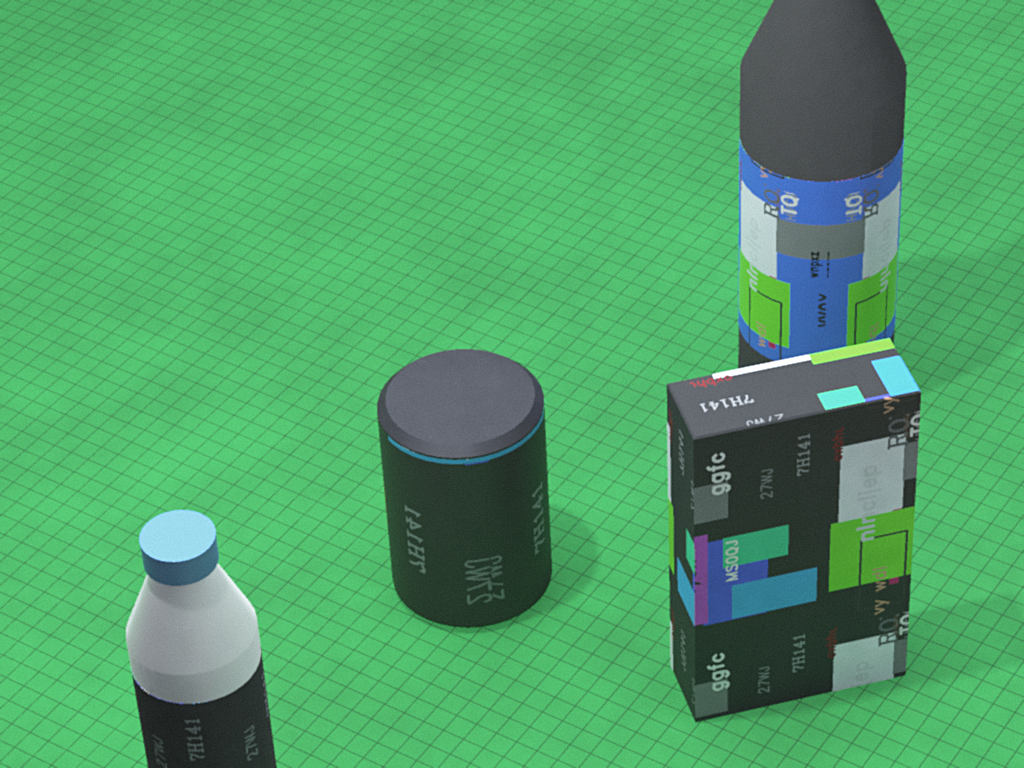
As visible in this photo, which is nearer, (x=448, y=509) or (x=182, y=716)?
(x=182, y=716)

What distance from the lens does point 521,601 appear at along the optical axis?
1.390m

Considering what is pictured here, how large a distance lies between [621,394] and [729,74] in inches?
11.27

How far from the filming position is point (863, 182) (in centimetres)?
139.9

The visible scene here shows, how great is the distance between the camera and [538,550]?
54.47 inches

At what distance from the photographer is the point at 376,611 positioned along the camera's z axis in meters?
1.406

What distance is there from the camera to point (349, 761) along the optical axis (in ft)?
4.379

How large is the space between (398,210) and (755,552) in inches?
16.73

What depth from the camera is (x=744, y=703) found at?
4.407 ft

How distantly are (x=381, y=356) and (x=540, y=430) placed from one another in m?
0.219

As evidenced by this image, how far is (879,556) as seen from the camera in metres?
1.308

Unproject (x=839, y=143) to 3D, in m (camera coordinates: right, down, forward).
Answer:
(0.147, -0.108, 1.381)

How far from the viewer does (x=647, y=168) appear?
166.4cm

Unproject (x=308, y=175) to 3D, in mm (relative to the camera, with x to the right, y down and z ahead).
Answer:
(-111, -114, 1672)

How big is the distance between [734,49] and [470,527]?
495 millimetres

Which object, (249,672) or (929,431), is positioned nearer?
(249,672)

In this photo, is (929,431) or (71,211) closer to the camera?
(929,431)
